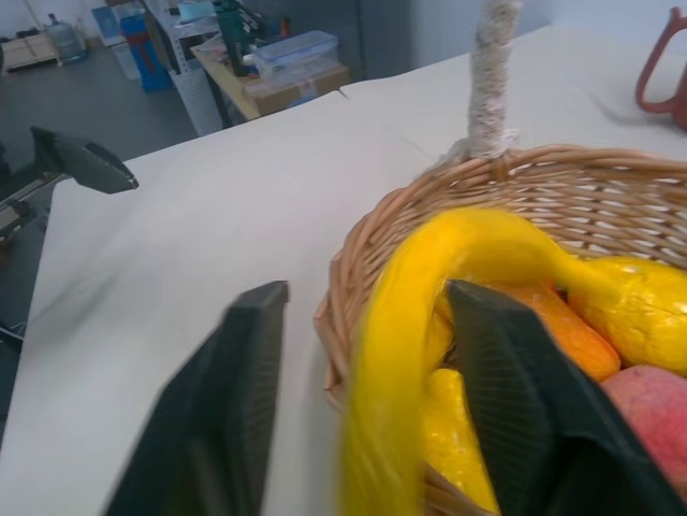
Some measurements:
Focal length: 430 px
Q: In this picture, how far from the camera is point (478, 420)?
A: roughly 3.3 in
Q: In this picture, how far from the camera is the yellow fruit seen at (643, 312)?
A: roughly 7.2 in
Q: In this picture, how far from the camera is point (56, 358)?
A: roughly 11.6 in
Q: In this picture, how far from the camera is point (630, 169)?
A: roughly 8.2 in
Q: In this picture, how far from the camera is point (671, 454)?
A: roughly 5.9 in
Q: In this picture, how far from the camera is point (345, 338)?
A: roughly 5.7 in
